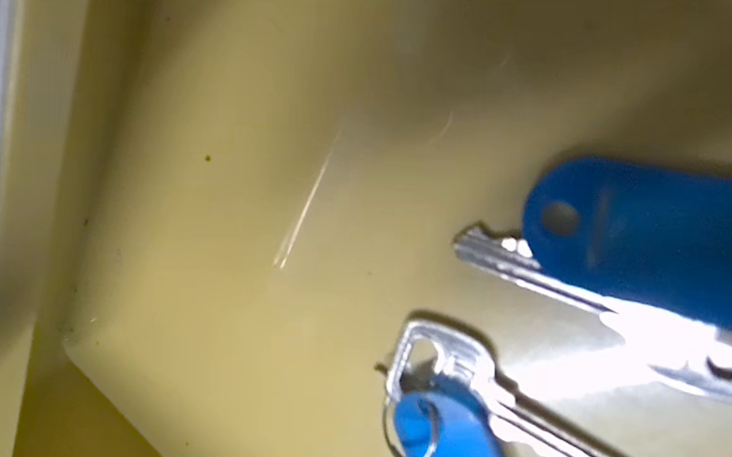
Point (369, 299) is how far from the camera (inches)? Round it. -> 6 in
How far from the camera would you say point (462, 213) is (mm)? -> 128 mm
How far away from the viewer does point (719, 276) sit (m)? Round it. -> 0.11 m
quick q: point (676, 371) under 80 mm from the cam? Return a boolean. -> false
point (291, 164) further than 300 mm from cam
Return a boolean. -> false
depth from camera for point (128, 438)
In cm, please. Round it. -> 20 cm
